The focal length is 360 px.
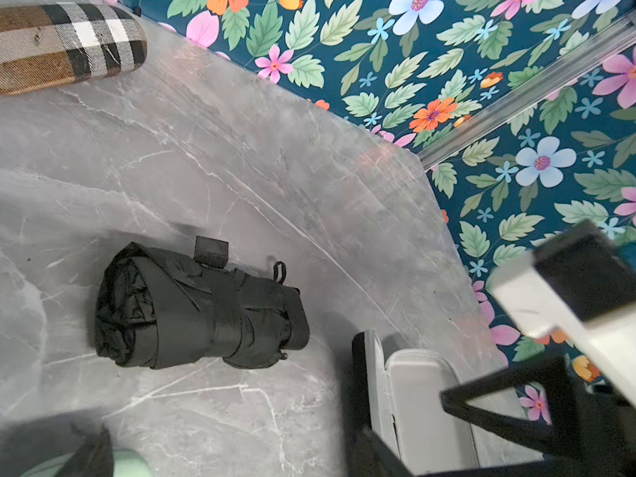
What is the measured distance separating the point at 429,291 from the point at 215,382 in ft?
1.424

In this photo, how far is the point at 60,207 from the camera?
22.9 cm

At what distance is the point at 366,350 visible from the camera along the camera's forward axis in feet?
1.244

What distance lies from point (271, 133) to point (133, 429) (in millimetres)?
368

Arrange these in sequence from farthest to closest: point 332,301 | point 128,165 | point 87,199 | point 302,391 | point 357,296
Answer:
point 357,296 > point 332,301 > point 302,391 > point 128,165 > point 87,199

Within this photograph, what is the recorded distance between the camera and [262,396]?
29.9cm

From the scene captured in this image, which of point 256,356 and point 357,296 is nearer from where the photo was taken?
point 256,356

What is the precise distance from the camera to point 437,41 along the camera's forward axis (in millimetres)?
619

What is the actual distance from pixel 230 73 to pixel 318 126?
0.171 m

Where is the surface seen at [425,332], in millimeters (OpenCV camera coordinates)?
(147, 129, 560)

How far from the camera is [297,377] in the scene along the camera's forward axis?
33.8cm

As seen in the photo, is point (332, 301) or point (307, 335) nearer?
point (307, 335)

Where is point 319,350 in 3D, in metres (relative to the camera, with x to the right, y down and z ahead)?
(-0.002, 0.109, 0.376)

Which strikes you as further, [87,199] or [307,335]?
[307,335]

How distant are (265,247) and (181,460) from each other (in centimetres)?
20.5

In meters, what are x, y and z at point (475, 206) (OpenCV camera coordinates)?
(0.324, -0.062, 0.862)

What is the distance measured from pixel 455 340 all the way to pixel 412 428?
21.4 cm

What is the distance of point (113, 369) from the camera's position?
215 mm

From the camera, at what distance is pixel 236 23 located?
0.456m

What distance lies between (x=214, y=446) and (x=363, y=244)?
1.134 feet

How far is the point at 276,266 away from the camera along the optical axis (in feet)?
1.224

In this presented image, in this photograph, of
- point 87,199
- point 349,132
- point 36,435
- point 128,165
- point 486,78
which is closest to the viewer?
point 36,435

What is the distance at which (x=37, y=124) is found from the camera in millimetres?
240
